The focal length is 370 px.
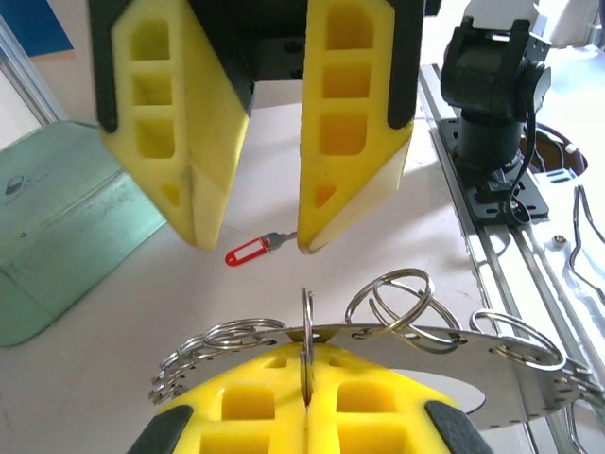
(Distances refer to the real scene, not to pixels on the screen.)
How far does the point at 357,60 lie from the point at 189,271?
0.342 metres

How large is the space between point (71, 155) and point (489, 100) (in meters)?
0.455

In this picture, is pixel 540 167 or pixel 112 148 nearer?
pixel 112 148

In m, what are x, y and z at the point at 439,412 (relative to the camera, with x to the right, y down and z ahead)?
(0.023, 0.031, 0.062)

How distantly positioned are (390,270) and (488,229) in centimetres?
10.6

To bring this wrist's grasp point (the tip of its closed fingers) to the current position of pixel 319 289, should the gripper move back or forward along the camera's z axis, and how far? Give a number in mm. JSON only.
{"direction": "forward", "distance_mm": 247}

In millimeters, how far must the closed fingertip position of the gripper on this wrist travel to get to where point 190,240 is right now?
43

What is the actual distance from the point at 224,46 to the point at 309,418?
10.5 centimetres

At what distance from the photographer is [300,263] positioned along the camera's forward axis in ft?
1.209

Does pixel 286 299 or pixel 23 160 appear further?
pixel 23 160

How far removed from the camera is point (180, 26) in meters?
0.087

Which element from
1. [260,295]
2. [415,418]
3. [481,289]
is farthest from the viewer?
[260,295]

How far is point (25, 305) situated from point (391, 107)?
15.38 inches

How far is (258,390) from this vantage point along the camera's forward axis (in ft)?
0.236

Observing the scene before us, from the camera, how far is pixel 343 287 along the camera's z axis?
338mm

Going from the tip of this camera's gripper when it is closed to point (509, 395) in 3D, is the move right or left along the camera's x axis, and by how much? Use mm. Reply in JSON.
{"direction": "right", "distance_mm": 70}

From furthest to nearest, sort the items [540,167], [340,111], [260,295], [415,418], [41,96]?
[41,96] > [540,167] > [260,295] > [340,111] > [415,418]

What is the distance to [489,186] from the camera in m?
0.385

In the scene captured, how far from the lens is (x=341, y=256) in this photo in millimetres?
365

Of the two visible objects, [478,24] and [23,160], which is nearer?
[478,24]

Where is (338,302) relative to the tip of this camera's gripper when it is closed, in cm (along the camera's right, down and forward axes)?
(3.0, 3.2, 23.3)

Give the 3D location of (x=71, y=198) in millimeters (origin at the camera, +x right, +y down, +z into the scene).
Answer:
(-232, -28, 369)

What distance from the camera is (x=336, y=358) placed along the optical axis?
0.083 m

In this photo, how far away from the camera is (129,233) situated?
412mm

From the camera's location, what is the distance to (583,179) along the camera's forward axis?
38.2 centimetres

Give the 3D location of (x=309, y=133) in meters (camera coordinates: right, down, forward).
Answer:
(0.002, -0.021, 0.086)

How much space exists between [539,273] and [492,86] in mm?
166
